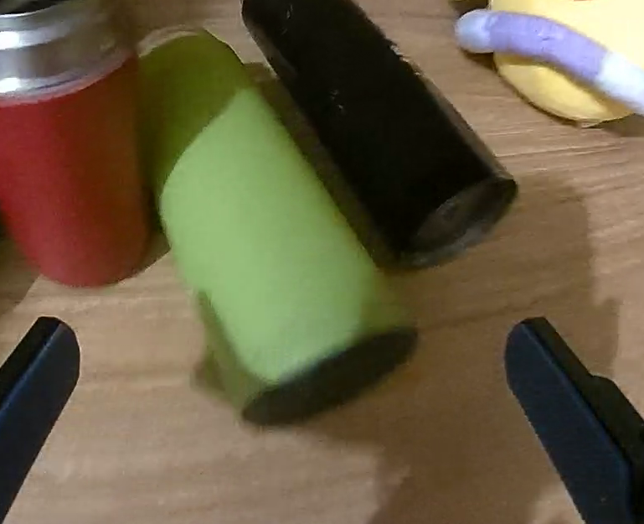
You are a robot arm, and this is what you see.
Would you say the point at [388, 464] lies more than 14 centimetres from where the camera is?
Yes.
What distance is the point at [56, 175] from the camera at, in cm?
14.3 centimetres.
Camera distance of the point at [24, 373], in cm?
8.5 centimetres.
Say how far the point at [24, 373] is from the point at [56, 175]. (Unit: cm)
8.0 centimetres.
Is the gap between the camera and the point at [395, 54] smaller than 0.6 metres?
Yes.
